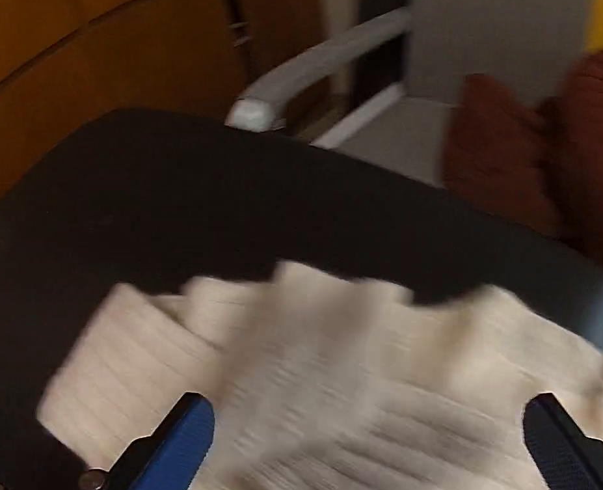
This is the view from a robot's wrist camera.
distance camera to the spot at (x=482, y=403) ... 17.6 cm
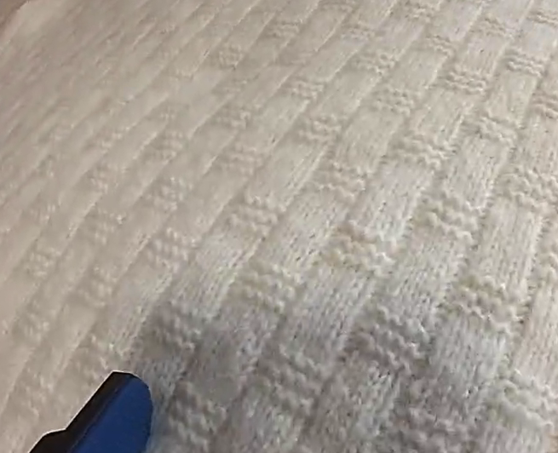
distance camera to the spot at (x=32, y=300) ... 15.8 cm
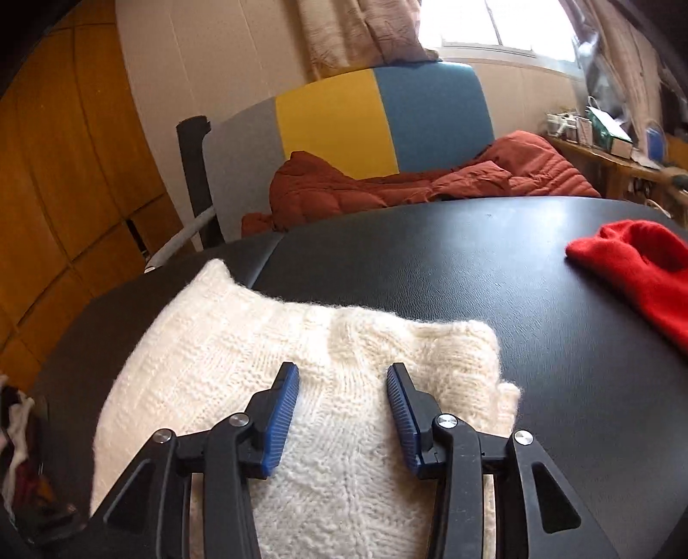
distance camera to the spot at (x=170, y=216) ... 124.8 cm
